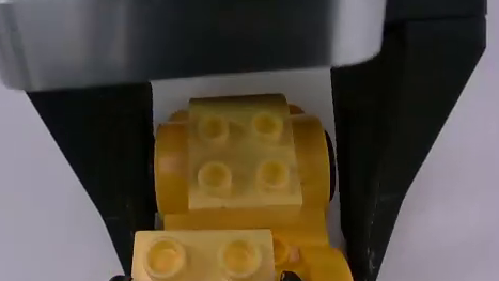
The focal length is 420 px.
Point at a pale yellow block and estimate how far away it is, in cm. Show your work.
Position in the image: (240, 141)
Edge pixels: (188, 154), (294, 150)
Size in pixels = √((294 − 188)² + (154 − 150)²) = 106 px
Physical size ≈ 3.1 cm
Depth = focal length × physical size / size in pixels = 420 × 3.1 / 106 = 12.3 cm
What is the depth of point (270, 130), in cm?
12.5
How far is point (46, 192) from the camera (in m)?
0.17
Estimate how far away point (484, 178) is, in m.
0.16
